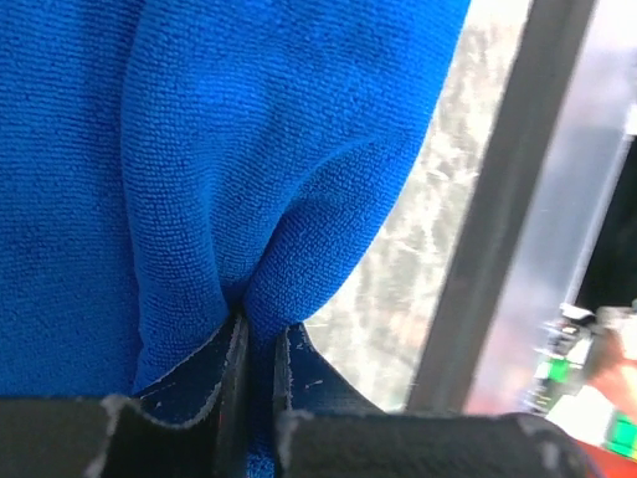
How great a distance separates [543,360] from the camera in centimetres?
72.8

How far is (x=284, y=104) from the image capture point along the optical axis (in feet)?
0.354

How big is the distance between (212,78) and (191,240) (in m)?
0.035

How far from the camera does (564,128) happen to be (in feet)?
1.364

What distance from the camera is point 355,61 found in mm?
109

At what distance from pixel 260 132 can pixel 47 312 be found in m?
0.063

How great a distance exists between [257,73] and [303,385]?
0.213 feet

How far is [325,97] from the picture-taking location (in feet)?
0.358

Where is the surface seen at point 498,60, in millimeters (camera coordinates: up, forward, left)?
(98, 275, -98)

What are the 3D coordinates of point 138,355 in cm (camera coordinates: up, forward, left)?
(-3.1, 12.6, 4.8)

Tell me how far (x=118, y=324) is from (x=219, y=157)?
0.164ft

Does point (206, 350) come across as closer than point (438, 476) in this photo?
No

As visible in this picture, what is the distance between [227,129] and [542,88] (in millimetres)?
302

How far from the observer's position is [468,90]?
256 mm

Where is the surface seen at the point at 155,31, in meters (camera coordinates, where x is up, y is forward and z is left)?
(0.040, 0.094, 0.032)

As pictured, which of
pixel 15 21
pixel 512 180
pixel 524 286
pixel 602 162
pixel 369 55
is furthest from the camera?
pixel 602 162

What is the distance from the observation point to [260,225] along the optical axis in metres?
0.119

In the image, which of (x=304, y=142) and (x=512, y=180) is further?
(x=512, y=180)

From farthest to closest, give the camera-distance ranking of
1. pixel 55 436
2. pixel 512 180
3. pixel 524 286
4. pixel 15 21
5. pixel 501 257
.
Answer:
1. pixel 524 286
2. pixel 501 257
3. pixel 512 180
4. pixel 15 21
5. pixel 55 436

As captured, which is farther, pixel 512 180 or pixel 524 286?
pixel 524 286

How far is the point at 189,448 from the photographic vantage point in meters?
0.044

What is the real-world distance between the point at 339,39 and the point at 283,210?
0.041 meters

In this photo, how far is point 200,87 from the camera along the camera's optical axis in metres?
0.099
